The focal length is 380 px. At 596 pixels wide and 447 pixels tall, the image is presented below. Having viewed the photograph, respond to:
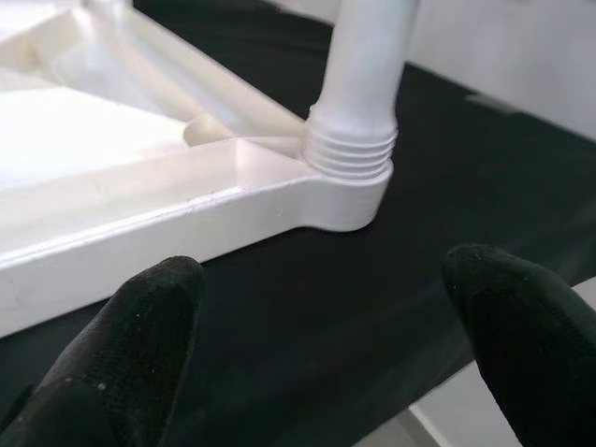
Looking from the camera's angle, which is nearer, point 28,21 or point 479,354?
point 479,354

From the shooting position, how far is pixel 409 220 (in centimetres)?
24.6

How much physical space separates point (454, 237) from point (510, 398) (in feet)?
0.590

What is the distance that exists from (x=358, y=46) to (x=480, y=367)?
0.152 meters

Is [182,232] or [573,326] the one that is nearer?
[573,326]

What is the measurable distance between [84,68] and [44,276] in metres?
0.222

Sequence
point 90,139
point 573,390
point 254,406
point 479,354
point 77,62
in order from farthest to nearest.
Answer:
point 77,62, point 90,139, point 254,406, point 479,354, point 573,390

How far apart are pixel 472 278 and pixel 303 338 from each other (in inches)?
3.82

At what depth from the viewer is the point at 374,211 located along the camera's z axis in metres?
0.234

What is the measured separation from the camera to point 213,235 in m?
0.187

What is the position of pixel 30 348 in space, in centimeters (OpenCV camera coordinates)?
(-10.2, 4.8, 14.6)

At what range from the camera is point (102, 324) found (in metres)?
0.066

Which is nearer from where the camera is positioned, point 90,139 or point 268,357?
point 268,357

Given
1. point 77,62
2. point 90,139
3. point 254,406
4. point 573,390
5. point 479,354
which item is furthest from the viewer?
point 77,62

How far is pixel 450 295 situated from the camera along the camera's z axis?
0.308 feet

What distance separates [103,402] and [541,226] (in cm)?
29.6

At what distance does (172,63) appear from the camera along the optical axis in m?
0.335

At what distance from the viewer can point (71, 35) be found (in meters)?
0.329

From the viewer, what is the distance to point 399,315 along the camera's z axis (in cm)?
18.9

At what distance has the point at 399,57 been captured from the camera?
18.7 cm

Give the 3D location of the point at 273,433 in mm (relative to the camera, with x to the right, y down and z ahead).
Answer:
(-10, 82, 150)

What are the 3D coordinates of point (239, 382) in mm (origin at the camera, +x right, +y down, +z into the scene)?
(-22, 61, 147)

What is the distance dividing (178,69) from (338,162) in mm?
195
